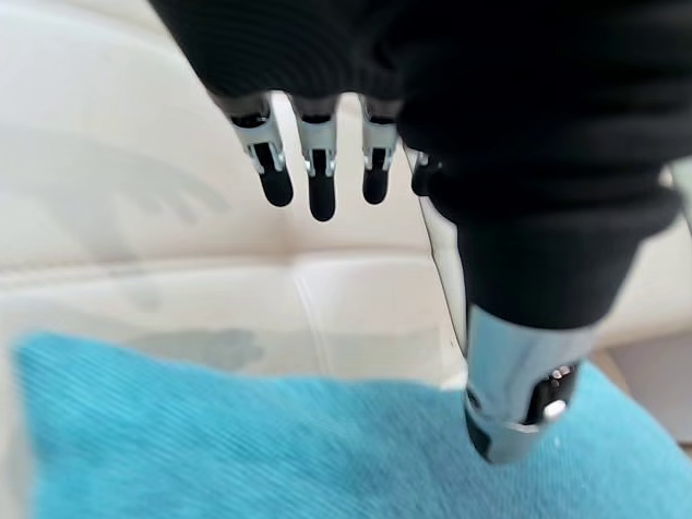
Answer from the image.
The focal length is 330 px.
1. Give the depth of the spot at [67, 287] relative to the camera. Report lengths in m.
0.21m.
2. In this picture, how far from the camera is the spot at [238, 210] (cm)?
32cm.
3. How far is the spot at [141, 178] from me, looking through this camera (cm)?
26cm.
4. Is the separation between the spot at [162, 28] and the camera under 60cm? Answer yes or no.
Yes.
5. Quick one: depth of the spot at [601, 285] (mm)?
60mm.
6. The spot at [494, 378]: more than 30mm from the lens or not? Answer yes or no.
Yes.
